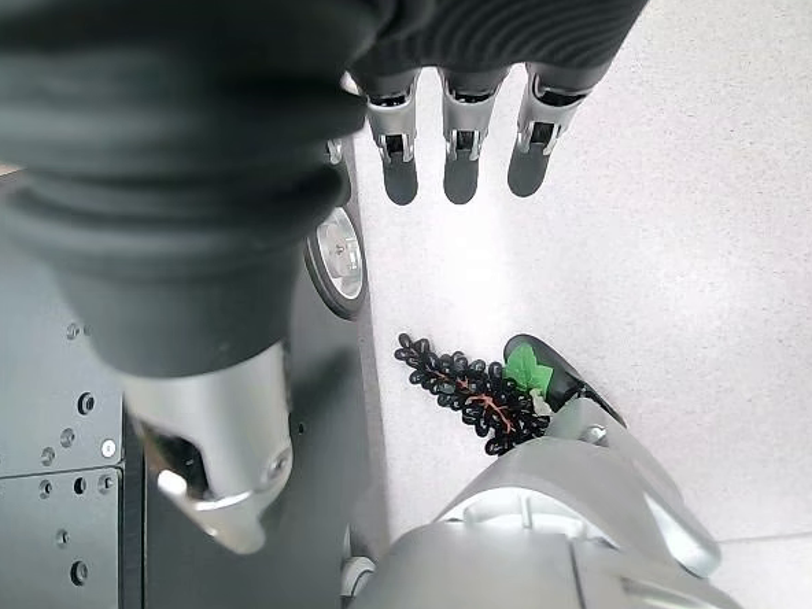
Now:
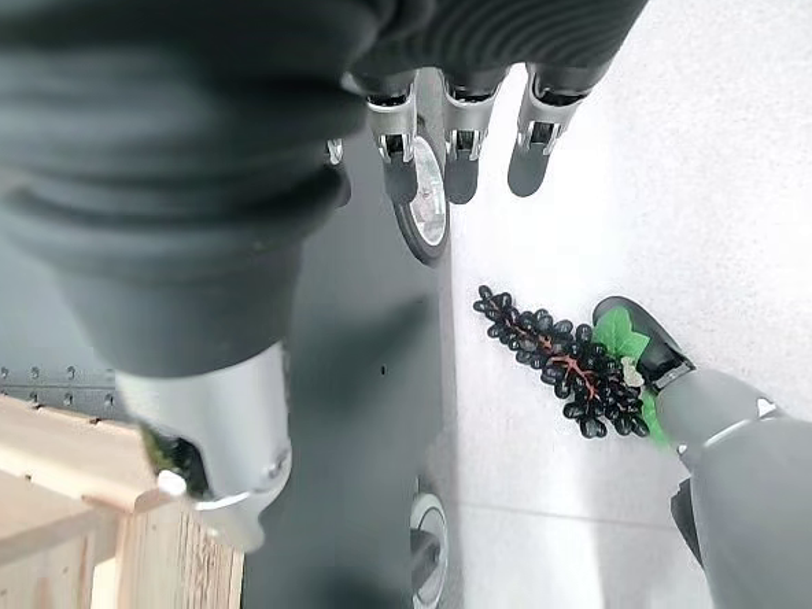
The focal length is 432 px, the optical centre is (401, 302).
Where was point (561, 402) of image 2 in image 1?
[482, 440]
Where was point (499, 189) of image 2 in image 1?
[409, 243]
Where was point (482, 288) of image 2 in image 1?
[401, 336]
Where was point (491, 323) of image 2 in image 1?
[412, 369]
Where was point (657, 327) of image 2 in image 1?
[560, 359]
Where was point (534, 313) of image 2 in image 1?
[451, 356]
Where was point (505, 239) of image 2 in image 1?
[418, 288]
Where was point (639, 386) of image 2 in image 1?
[548, 414]
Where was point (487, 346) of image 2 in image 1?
[410, 393]
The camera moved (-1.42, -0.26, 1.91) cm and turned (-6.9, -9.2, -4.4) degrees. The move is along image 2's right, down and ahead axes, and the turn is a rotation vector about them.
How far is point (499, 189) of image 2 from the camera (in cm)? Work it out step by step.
Match in image 1: (409, 243)
Lens distortion: small
With the camera's turn undone = (409, 243) rotated by (6.9, 9.2, 4.4) degrees = (487, 191)
Disparity in x = 487 - 499 = -12 px
Pixels from centre = 487 - 401 = 86 px
Depth = (focal length * move right - pixels from centre * move ahead) / disparity = (432 * (-1.42) - 86 * 1.91) / (-12) = (-613.44 - 164.26) / (-12) = -777.7 / (-12) = 64.8 cm
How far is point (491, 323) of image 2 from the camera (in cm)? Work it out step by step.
Match in image 1: (412, 369)
Lens distortion: small
With the camera's turn undone = (412, 369) rotated by (6.9, 9.2, 4.4) degrees = (479, 320)
Disparity in x = 479 - 491 = -12 px
Pixels from centre = 479 - 401 = 78 px
Depth = (focal length * move right - pixels from centre * move ahead) / disparity = (432 * (-1.42) - 78 * 1.91) / (-12) = (-613.44 - 148.98) / (-12) = -762.42 / (-12) = 63.5 cm
